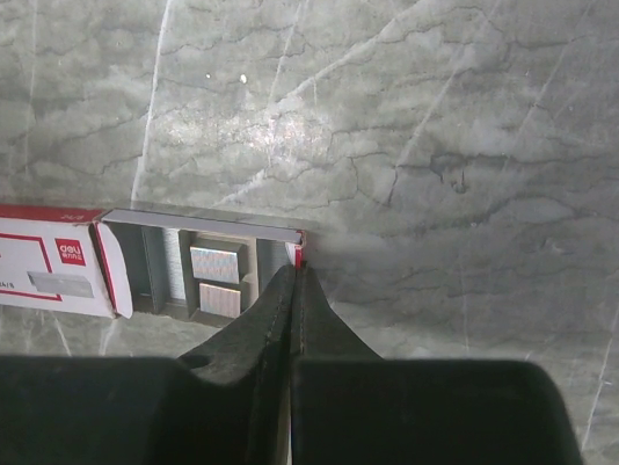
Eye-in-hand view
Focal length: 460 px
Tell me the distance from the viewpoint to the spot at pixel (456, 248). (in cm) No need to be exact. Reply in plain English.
The distance between the lens and the spot at pixel (456, 248) is 13 centimetres.

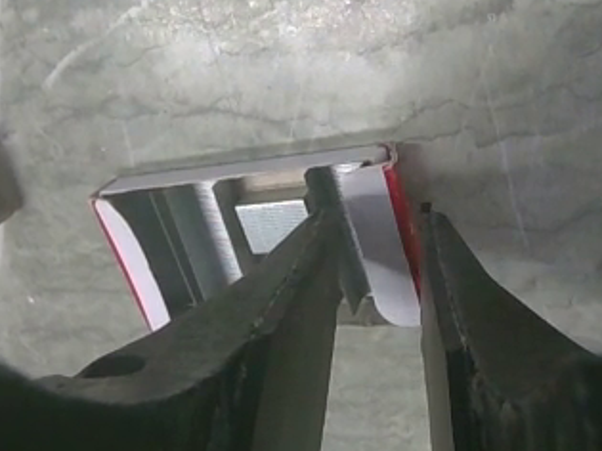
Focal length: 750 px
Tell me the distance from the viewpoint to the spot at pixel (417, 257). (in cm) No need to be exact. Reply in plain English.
The distance between the lens and the spot at pixel (417, 257) is 16 centimetres.

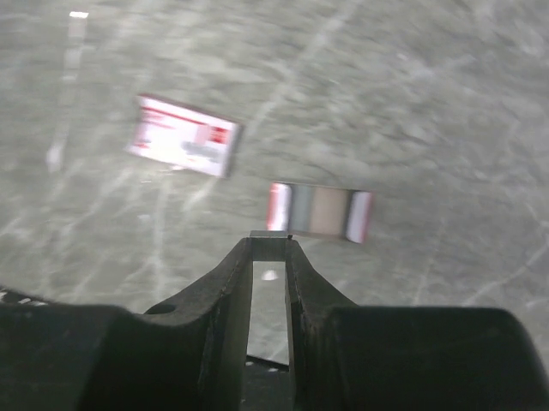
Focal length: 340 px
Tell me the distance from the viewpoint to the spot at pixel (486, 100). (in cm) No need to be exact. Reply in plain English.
The distance between the lens and the spot at pixel (486, 100) is 23 centimetres.

